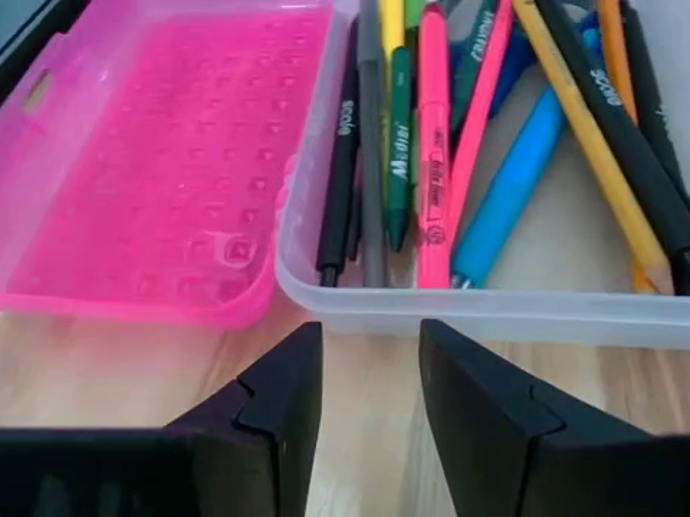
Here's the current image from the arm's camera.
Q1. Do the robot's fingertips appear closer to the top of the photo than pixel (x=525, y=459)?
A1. Yes.

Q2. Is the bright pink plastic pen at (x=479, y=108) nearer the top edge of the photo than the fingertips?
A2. Yes.

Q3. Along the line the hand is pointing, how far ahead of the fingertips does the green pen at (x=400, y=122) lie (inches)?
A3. Around 3.2 inches to go.

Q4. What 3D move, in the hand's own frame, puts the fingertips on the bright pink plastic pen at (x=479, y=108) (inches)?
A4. Move 1.8 inches to the right, 2.0 inches up and 3.5 inches forward.

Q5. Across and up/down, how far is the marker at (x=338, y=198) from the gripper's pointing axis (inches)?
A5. The alignment correction needed for the marker at (x=338, y=198) in the end effector's frame is 0.3 inches to the left and 0.8 inches up.

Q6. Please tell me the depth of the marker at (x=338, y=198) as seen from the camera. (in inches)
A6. 6.5 inches.

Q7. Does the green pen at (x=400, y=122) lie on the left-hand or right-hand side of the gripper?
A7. Right!

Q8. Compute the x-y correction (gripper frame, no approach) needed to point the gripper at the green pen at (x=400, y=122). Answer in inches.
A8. The in-plane displacement from the gripper axis to the green pen at (x=400, y=122) amounts to 0.6 inches to the right and 1.8 inches up.

